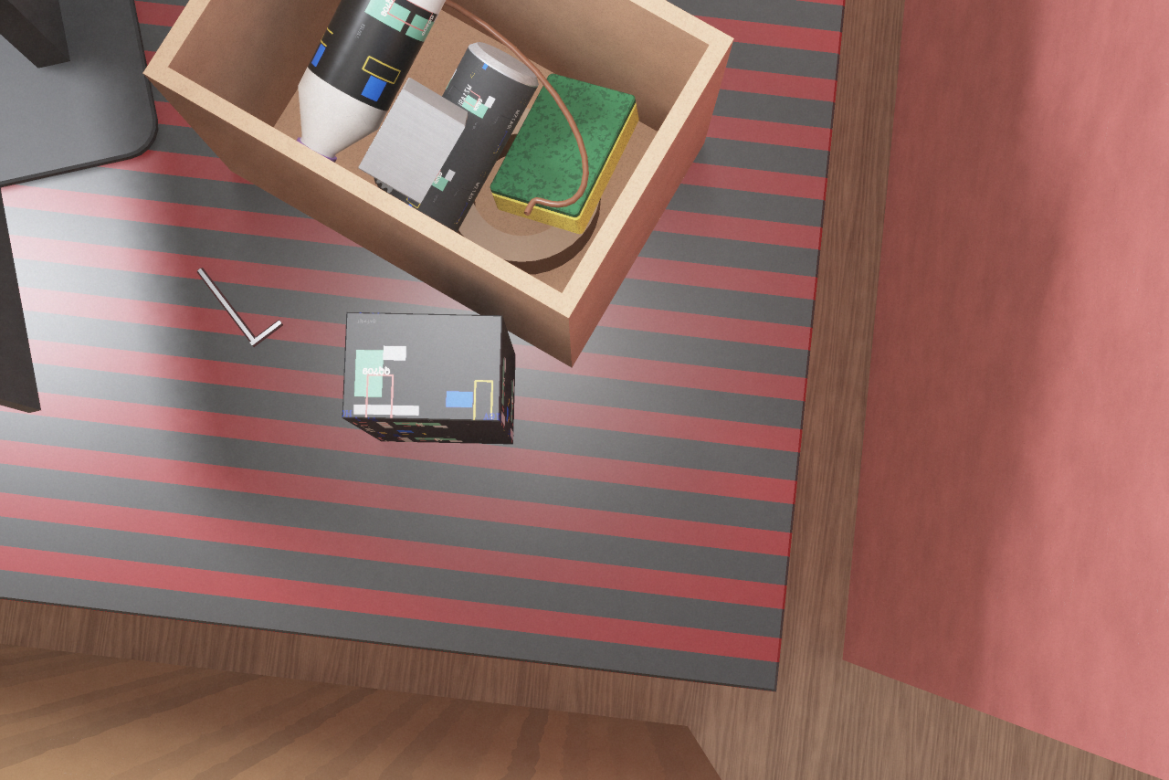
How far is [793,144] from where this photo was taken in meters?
1.096

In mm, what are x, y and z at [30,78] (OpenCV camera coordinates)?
(-420, -237, 1093)

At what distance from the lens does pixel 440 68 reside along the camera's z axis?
43.33 inches

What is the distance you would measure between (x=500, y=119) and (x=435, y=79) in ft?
0.547

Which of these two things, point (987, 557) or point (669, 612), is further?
point (987, 557)

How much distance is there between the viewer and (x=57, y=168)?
1084 millimetres

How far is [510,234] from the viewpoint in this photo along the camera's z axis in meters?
1.085

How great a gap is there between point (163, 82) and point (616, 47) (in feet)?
0.974

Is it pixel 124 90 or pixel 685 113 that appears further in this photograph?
pixel 124 90

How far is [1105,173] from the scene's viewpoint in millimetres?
1081

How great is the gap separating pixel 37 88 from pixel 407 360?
1.366 ft

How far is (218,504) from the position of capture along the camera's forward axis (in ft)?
3.490

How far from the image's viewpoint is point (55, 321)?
1080mm

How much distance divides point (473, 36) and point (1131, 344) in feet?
1.744

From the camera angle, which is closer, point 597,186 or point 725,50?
point 725,50

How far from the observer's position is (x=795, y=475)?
41.99 inches

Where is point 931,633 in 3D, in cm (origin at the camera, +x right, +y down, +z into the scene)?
(34.9, 24.5, 144.9)
